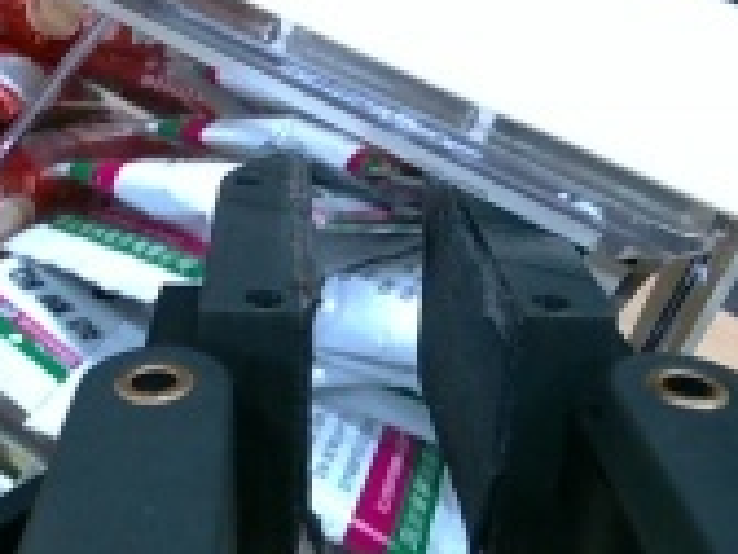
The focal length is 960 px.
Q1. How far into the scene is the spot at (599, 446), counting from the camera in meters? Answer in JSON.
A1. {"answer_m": 0.076}

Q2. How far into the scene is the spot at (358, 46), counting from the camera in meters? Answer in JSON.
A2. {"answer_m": 0.173}

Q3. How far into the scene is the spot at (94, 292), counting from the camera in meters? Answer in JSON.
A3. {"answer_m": 0.201}

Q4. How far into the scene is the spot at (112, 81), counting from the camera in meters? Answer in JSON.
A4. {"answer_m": 0.228}

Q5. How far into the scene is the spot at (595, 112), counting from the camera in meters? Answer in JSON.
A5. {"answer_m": 0.166}

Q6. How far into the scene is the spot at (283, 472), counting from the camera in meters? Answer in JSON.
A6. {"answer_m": 0.081}

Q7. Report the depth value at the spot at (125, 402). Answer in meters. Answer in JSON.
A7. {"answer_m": 0.070}

